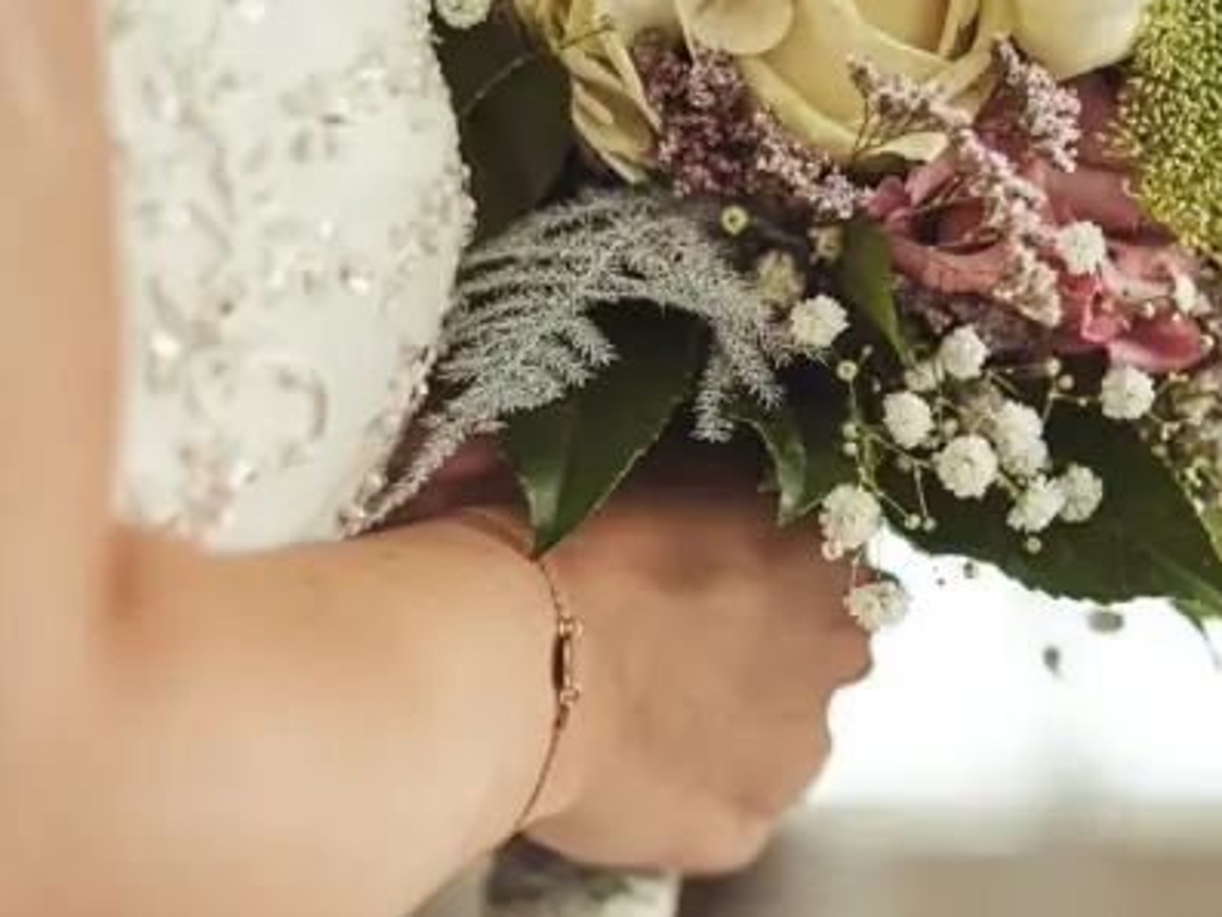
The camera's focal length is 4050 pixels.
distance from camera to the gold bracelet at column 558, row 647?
Roughly 73.3 cm from the viewpoint.
